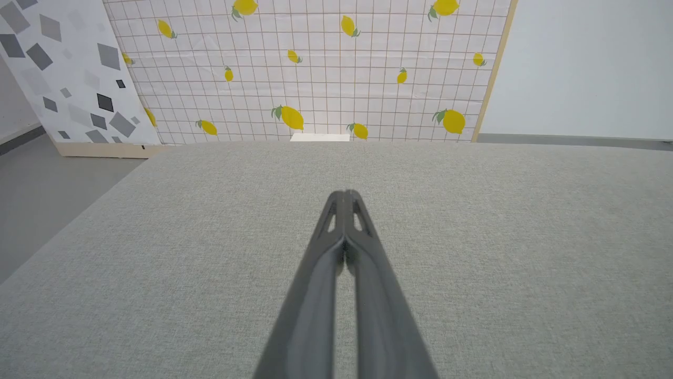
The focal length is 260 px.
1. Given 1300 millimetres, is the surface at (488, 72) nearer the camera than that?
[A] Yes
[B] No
A
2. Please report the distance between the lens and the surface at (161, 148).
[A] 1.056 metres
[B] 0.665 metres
A
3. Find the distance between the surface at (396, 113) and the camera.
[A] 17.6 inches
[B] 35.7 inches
B
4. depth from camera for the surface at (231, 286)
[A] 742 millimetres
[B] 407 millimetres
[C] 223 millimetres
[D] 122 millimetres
C
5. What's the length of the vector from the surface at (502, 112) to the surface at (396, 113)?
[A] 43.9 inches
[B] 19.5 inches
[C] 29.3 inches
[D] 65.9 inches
B
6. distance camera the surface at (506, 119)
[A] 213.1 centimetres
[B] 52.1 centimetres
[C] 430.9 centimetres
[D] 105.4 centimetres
D
